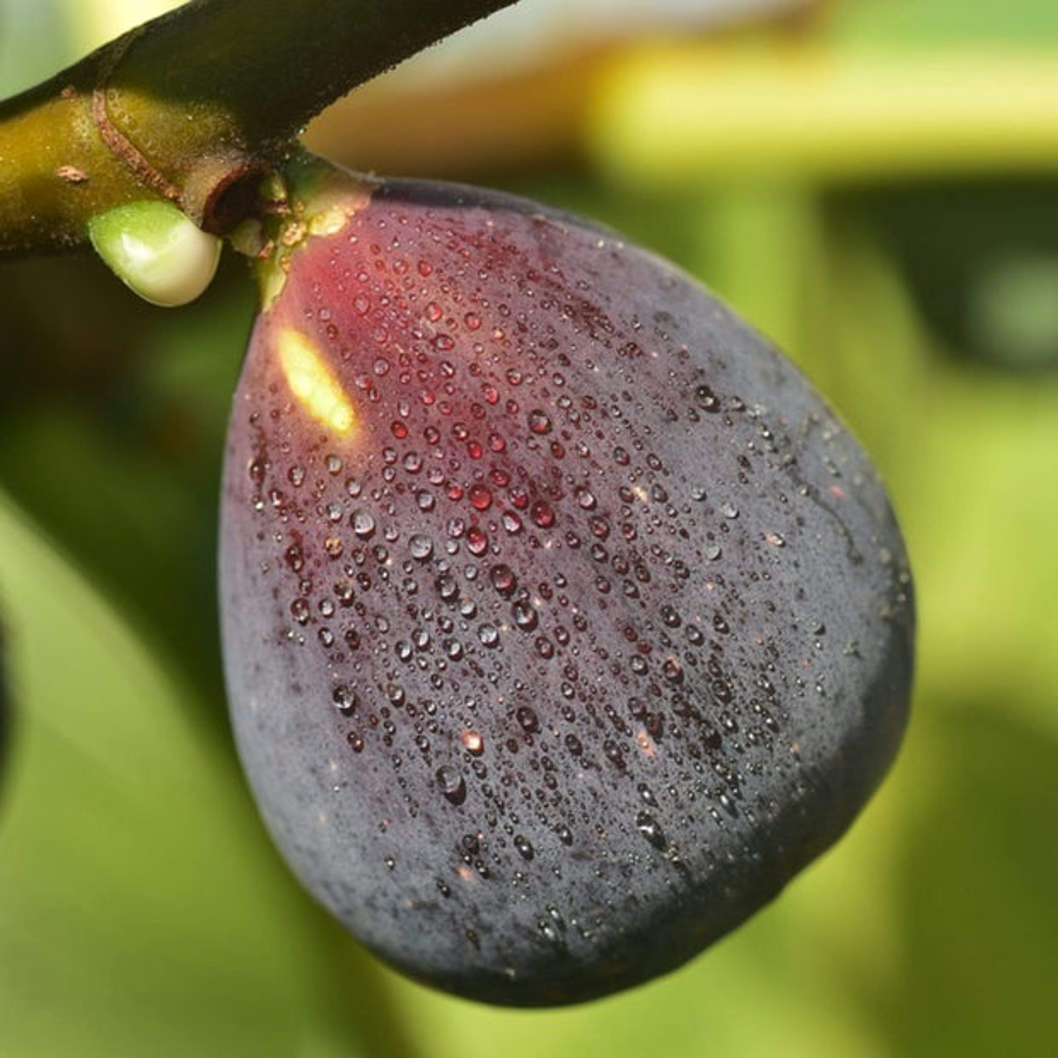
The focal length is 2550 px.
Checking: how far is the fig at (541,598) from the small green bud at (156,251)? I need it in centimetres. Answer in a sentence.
The real-world distance between the fig at (541,598) and the small green bud at (156,251) is approximately 3.0 cm.
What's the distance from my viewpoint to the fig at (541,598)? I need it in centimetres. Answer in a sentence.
The fig at (541,598) has a depth from the camera of 15.2 cm.
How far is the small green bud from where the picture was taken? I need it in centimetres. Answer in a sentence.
Judging by eye, the small green bud is 14.8 cm from the camera.
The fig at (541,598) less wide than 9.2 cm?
yes
